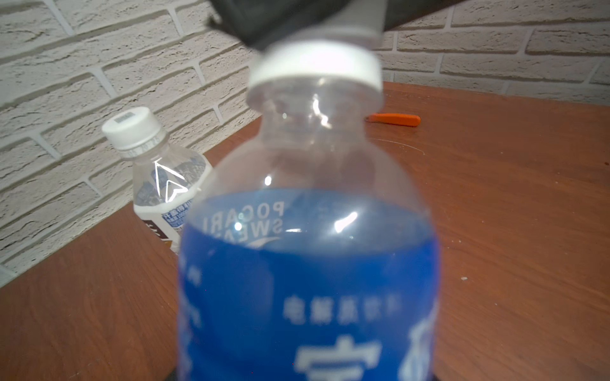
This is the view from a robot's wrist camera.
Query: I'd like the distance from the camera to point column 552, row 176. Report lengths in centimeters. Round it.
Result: 30 centimeters
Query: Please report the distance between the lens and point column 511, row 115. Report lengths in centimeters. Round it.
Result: 41 centimeters
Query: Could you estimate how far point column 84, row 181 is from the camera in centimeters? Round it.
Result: 43 centimeters
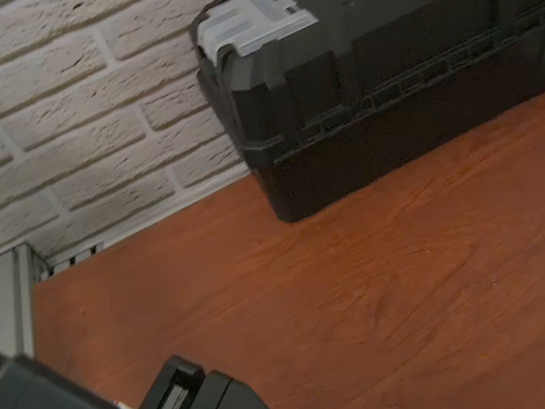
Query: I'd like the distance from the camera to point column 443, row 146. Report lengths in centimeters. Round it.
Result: 59 centimeters
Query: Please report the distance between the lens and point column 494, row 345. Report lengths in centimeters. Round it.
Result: 39 centimeters
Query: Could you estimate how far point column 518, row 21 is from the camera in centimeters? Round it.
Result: 52 centimeters
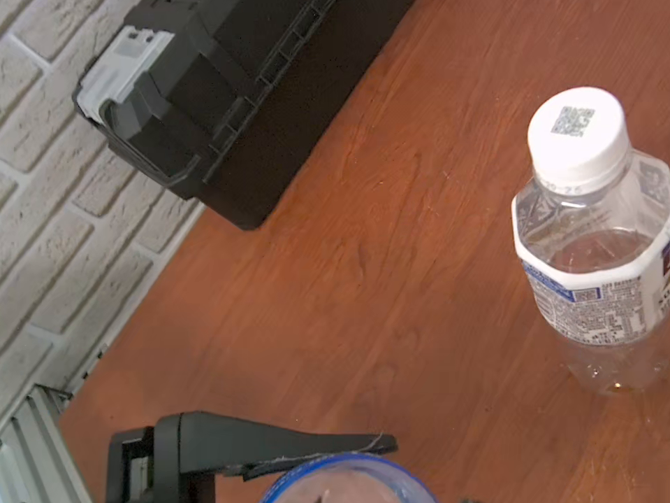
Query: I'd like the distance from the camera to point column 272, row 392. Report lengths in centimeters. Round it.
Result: 44 centimeters
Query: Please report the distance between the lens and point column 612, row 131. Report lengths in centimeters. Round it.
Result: 14 centimeters
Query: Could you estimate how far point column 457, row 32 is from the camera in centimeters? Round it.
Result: 53 centimeters
